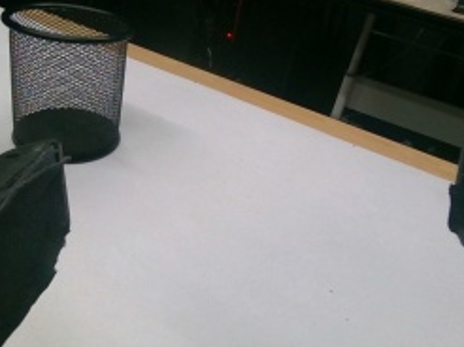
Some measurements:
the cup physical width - 7.7 centimetres.
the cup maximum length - 12.1 centimetres.
